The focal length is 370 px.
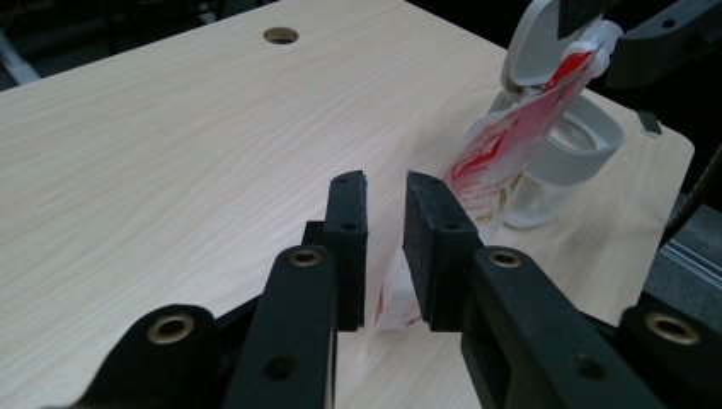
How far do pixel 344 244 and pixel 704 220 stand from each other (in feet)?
5.611

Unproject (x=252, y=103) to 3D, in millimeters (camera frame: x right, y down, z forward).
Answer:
(-123, -115, 420)

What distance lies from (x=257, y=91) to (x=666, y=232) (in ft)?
1.583

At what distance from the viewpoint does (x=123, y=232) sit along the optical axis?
0.299 metres

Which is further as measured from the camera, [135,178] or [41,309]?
[135,178]

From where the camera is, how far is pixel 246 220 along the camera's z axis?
32.0cm

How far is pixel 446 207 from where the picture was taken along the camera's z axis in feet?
0.291

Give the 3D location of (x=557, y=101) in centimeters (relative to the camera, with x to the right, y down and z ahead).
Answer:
(7.7, -4.0, 14.4)

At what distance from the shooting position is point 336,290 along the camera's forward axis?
0.075 meters

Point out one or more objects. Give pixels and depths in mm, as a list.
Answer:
- pouch [494, 157]: 154 mm
- white flip lid [535, 48]: 286 mm

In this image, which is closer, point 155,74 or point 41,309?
point 41,309

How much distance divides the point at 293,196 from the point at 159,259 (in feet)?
0.399

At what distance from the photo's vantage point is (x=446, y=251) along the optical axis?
79 mm

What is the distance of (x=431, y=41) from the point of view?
1.836 ft

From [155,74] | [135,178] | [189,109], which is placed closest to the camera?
[135,178]

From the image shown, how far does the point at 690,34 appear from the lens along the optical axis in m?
0.108

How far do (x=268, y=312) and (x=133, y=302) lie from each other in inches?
10.20

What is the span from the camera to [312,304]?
0.208 ft
